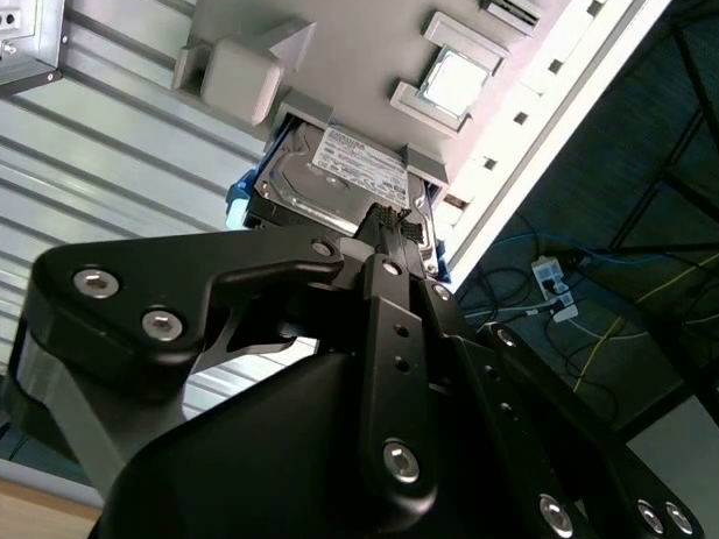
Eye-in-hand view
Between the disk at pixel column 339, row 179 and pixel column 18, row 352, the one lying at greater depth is the disk at pixel column 339, row 179.
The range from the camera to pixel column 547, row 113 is 33.4 cm.
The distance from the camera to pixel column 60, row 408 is 7.2 cm.
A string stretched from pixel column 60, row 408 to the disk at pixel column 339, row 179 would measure 19.9 cm.
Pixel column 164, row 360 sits 6.7 cm from the camera.
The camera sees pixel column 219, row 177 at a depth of 37.6 cm.
